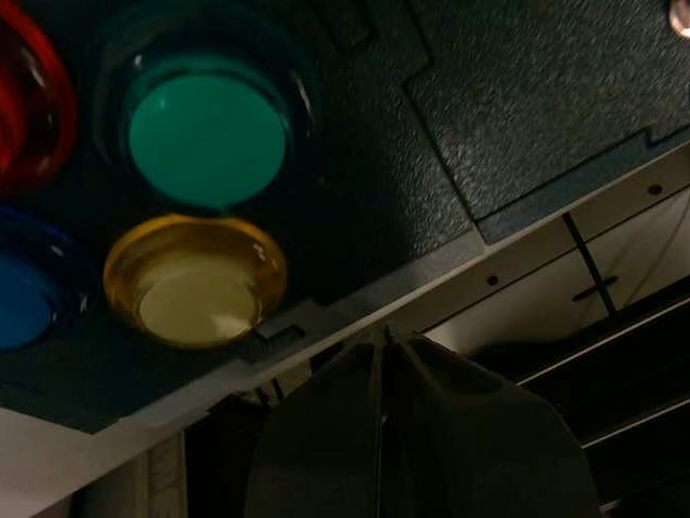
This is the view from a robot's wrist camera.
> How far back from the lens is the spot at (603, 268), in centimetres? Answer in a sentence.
As far as I can tell, the spot at (603, 268) is 40.3 cm from the camera.
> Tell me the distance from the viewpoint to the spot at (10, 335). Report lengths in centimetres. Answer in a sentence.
From the viewpoint of this photo, the spot at (10, 335) is 7.8 cm away.
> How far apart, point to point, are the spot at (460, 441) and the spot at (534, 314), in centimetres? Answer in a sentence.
Going straight from the spot at (460, 441) to the spot at (534, 314) covers 39.1 cm.
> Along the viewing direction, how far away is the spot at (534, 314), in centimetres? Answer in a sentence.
The spot at (534, 314) has a depth from the camera of 42.9 cm.
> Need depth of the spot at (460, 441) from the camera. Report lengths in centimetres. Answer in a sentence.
The camera is separated from the spot at (460, 441) by 7.2 cm.
